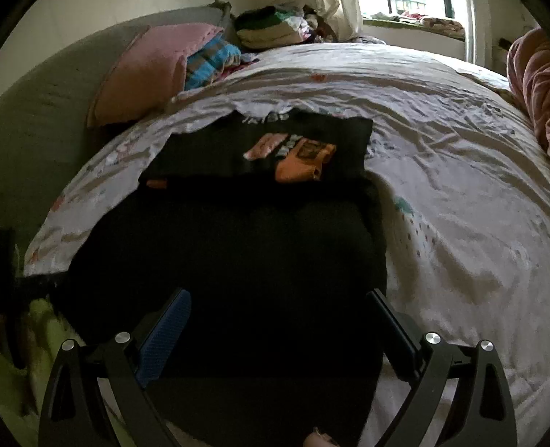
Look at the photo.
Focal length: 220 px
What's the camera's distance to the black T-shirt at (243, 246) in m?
0.206m
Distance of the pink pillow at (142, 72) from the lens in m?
0.558m
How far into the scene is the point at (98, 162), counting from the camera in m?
0.547m
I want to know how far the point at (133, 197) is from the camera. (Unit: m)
0.321m
